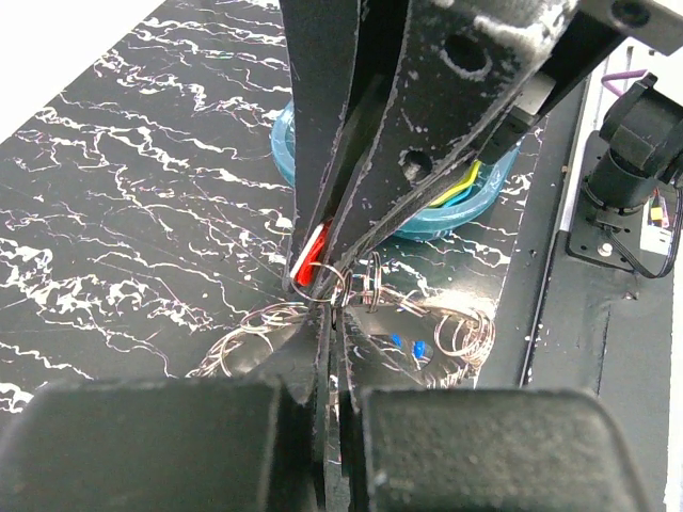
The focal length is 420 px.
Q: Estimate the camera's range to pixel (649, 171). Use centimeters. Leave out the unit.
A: 38.9
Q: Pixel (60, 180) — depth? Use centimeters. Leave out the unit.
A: 54.5
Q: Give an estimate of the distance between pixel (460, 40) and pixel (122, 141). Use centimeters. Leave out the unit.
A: 62.3
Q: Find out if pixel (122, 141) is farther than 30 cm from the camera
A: Yes.
